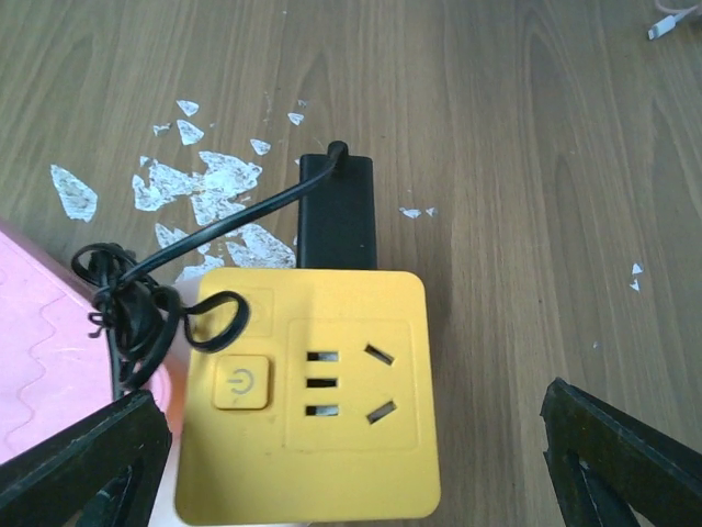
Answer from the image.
The sideways correction needed to align the end effector with the pink power strip at (55, 372) is 9 centimeters left.
The distance between the lens and the pink power strip at (55, 372) is 12 centimeters.
